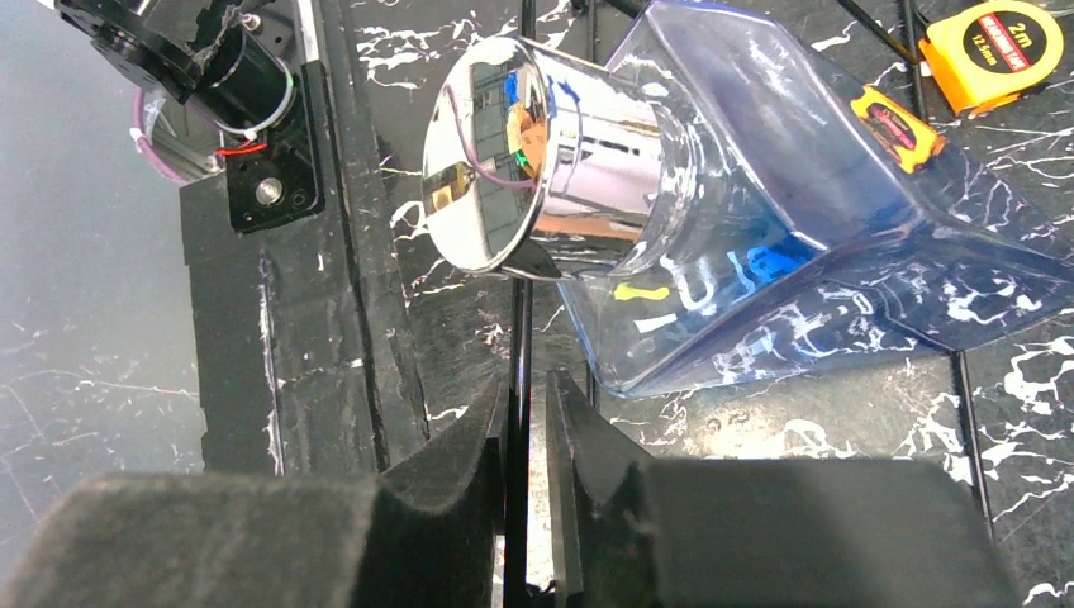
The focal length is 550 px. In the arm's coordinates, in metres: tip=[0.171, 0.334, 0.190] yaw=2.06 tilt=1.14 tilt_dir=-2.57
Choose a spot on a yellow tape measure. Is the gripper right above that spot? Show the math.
Yellow tape measure: pixel (993, 47)
Where the gripper would land: (586, 420)
Offset right in the picture ≈ 0.234 m
Offset up in the picture ≈ 0.195 m
Picture right, in the arm's axes = (cos(yaw), sin(yaw)) = (cos(2.06), sin(2.06)) = (-0.470, 0.883)
Picture up, in the arm's axes = (-sin(yaw), cos(yaw)) = (-0.883, -0.470)
Move = offset right × picture right + offset up × picture up = 0.234 × (-0.470, 0.883) + 0.195 × (-0.883, -0.470) = (-0.282, 0.115) m
New position = tip + move = (0.171, 0.334) + (-0.282, 0.115) = (-0.111, 0.449) m
Length of the move = √((-0.282)² + 0.115²) = 0.305 m
Lined up (within 0.02 m)? 0.305 ≥ 0.02, so no
